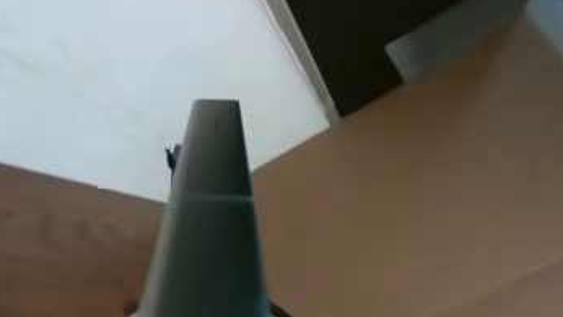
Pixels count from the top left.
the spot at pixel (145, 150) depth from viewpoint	0.773 m
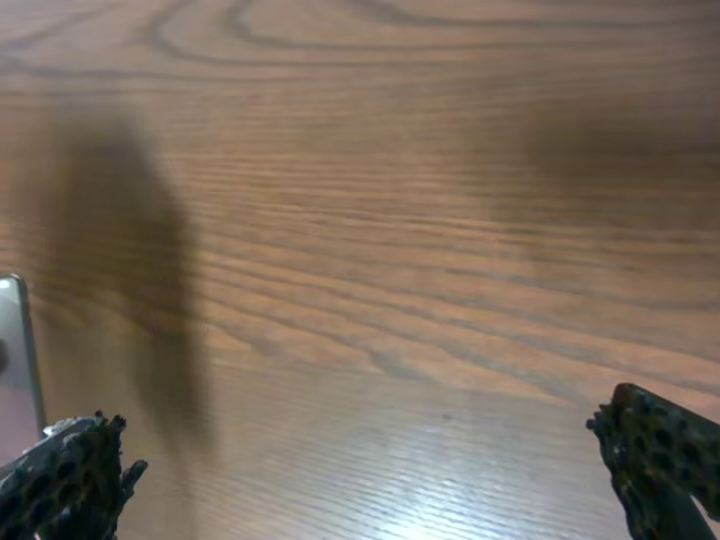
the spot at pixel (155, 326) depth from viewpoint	0.346 m
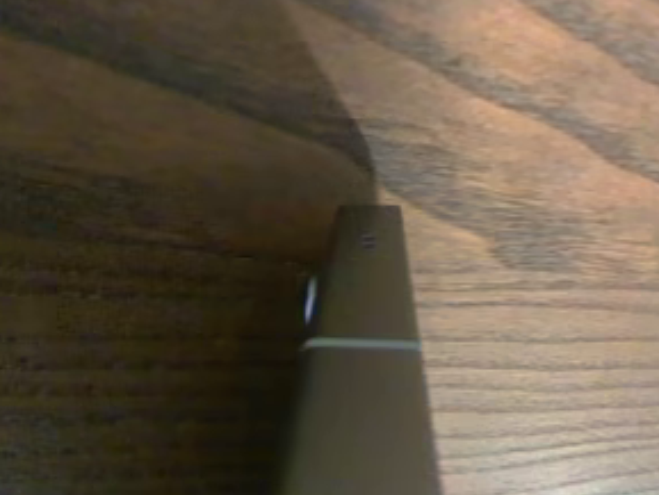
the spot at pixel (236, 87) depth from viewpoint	0.090 m
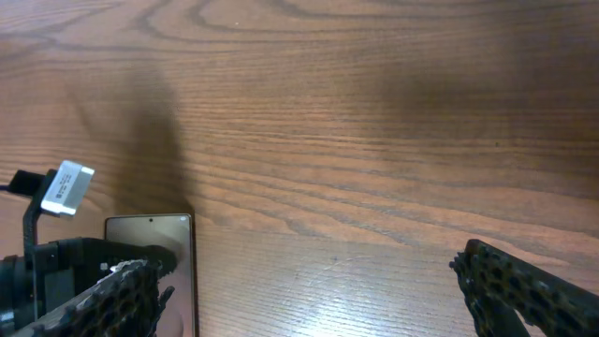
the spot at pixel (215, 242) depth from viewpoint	0.303 m
